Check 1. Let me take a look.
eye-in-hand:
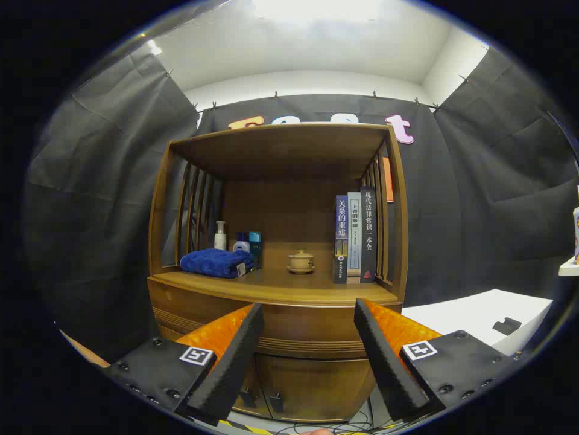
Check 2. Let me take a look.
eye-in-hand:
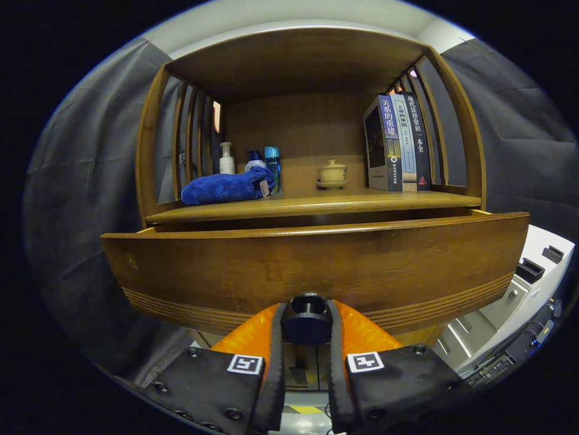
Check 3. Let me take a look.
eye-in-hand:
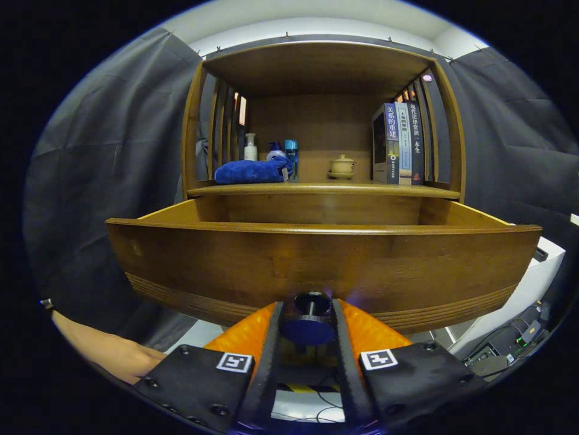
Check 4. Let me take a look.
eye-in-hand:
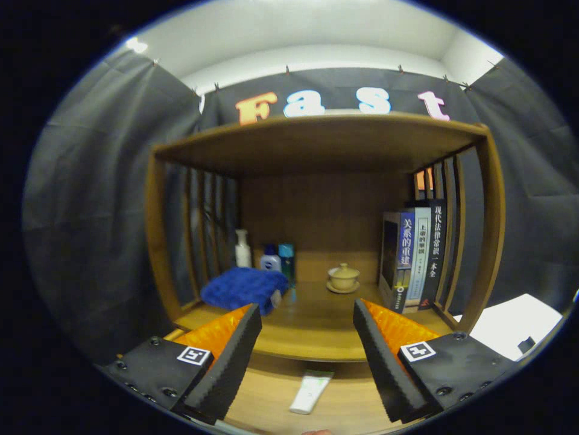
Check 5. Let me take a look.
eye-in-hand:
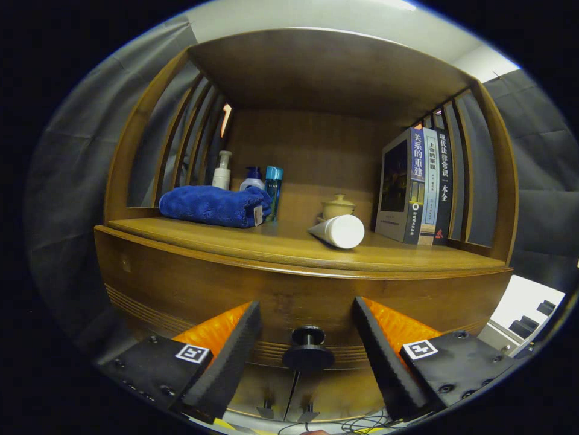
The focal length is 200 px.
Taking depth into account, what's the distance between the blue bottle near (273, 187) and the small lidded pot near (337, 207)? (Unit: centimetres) About 16.7 centimeters.
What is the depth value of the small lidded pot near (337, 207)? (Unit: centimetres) About 43.0 centimeters.
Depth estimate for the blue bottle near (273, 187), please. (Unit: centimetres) About 48.4 centimeters.
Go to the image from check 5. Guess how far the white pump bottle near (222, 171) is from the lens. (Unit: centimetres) About 49.7 centimeters.
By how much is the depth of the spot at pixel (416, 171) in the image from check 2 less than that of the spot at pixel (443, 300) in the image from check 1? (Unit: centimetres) 45.8 centimeters.
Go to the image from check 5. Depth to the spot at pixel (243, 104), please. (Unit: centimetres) About 49.7 centimeters.
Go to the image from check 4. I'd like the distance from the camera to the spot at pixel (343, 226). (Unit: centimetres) About 57.8 centimeters.
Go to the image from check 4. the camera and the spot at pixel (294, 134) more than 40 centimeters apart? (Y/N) N.
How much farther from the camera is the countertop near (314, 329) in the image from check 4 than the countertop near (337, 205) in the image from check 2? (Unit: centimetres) 9.9 centimeters.
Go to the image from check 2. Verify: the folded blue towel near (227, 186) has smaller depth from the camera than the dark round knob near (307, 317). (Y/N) N.
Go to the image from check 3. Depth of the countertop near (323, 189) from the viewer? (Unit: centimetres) About 32.6 centimeters.
